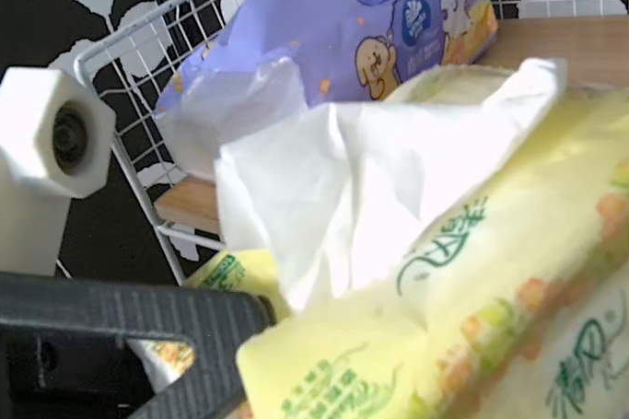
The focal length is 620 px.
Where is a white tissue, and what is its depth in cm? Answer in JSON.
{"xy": [337, 185], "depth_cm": 13.3}
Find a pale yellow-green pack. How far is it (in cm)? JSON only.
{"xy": [453, 397], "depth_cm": 9.1}
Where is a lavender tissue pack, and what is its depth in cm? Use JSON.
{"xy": [361, 13], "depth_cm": 23.3}
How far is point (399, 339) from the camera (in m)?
0.097
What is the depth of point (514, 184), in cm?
11.6
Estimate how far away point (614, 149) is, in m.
0.117
